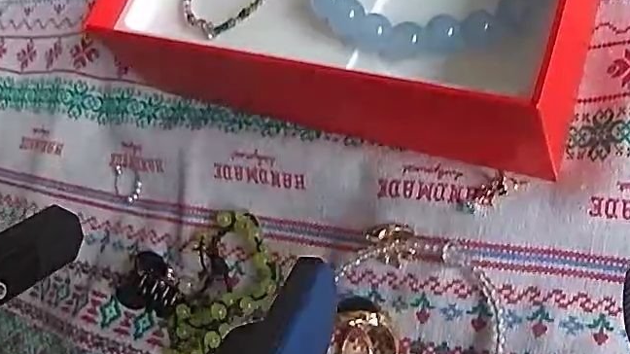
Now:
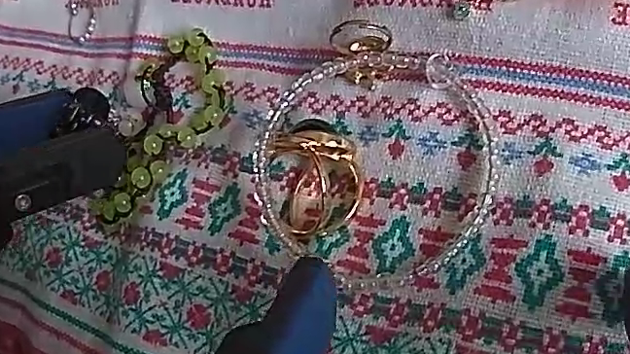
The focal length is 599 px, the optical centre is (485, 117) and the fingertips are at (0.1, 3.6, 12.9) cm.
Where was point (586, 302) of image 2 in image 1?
out of view
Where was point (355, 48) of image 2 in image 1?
[383, 235]
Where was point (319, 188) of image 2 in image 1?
[362, 343]
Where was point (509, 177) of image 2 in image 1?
[512, 338]
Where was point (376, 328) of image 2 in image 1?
out of view
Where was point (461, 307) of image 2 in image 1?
out of view
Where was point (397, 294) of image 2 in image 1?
out of view
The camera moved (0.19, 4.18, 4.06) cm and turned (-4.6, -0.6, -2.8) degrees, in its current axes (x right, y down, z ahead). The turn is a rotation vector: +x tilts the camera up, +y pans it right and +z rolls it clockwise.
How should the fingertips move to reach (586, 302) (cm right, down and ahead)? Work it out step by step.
In image 1: out of view, so can't triangulate
Depth ≈ 13.1 cm
Right of the camera ≈ 2.3 cm
Down from the camera ≈ 4.2 cm
Offset = (right, down, depth) - fingertips = (2.3, 4.2, 13.1) - (0.1, 3.6, 12.9) = (2.2, 0.6, 0.2) cm
Between the fingers? maybe
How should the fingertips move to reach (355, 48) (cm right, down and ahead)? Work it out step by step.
In image 1: (383, 235)
Lens distortion: small
Corrected for the turn = (383, 235) rotated by (4.6, 0.6, 2.8) degrees = (386, 181)
Disparity in y = 181 - 48 = 133 px
Pixels from centre = 181 - 117 = 64 px
Depth = (focal length · move down - pixels from centre · move ahead) / disparity = (599 · 4.18 - 64 · 4.06) / 133 = (2503.82 - 259.84) / 133 = 2243.98 / 133 = 16.9 cm
Right of the camera = (x - centre x) · depth / focal length = (355 - 485) · 16.9 / 599 = -3.7 cm
Down from the camera = (y - centre y) · depth / focal length = (48 - 117) · 16.9 / 599 = -1.9 cm
Offset = (right, down, depth) - fingertips = (-3.7, -1.9, 16.9) - (0.1, 3.6, 12.9) = (-3.8, -5.5, 4.0) cm
Between the fingers? no
